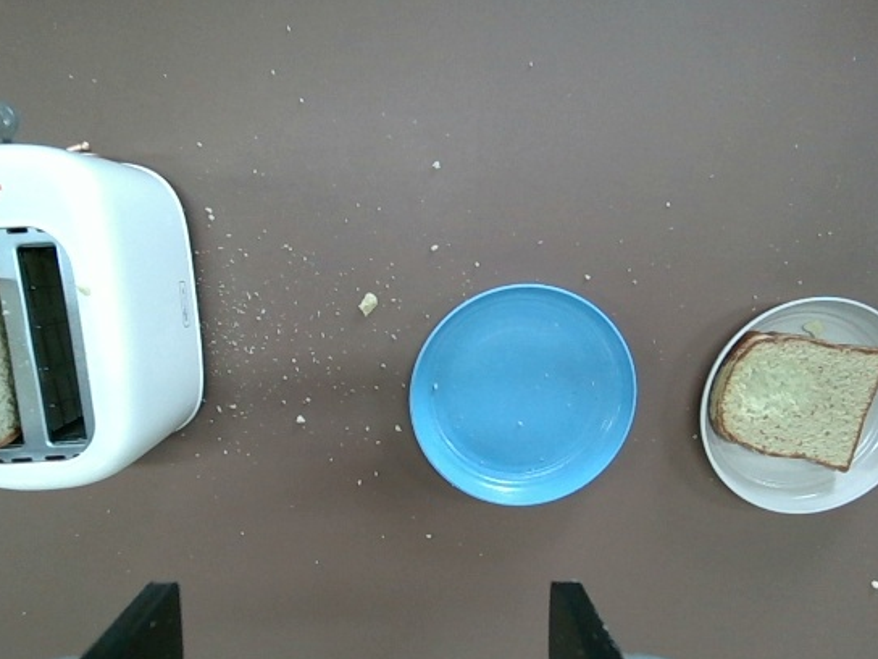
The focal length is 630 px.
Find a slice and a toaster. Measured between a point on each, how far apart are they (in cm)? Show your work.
Slice: at (791, 396), depth ≈ 55.0 cm
Toaster: at (81, 235), depth ≈ 37.8 cm
Gap across the image ≈ 55.0 cm
Depth gap = 55.0 - 37.8 = 17.2 cm
Total distance = √(gap across the image² + depth gap²) = √(55.0² + 17.2²) = 57.6 cm
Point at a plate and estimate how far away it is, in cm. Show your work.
Position in the image: (522, 391)
Opposite edges: (410, 394), (635, 394)
Size in the image = 635 - 410 = 225 px
True size ≈ 19.6 cm
Distance = focal length · true size / size in the image = 630 · 19.6 / 225 = 54.9 cm
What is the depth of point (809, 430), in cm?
55.5
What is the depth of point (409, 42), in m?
0.512
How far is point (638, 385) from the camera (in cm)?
56.7
